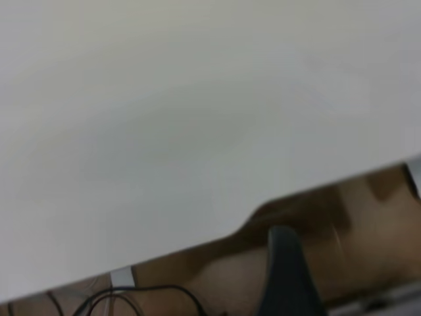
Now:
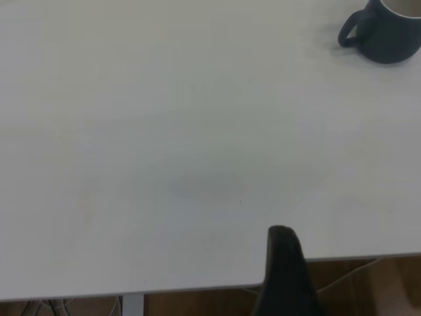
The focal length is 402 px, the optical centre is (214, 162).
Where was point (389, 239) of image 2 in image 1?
[347, 163]
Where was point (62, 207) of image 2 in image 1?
[6, 204]
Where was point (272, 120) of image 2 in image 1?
[210, 62]
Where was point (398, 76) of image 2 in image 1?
out of view
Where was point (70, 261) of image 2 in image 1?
[30, 257]
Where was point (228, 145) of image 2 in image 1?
[170, 99]
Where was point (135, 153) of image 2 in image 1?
[70, 129]
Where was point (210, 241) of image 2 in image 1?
[172, 204]
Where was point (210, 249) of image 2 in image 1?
[173, 213]
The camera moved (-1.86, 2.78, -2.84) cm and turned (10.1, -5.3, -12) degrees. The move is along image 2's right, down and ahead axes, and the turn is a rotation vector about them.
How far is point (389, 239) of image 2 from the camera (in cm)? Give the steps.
In image 1: (347, 163)
Lens distortion: small
Without the rotation = (347, 163) rotated by (-10.1, 5.3, 12) degrees = (382, 269)
Parallax in y = 269 - 239 = 30 px
Pixels from centre = 269 - 162 = 107 px
Depth = (focal length * move down - pixels from centre * move ahead) / parallax = (402 * 2.78 - 107 * (-2.84)) / 30 = (1117.56 - (-303.88)) / 30 = 1421.44 / 30 = 47.4 cm
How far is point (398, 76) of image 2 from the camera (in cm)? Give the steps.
In image 1: out of view, so can't triangulate
Estimated depth ≈ 57.0 cm
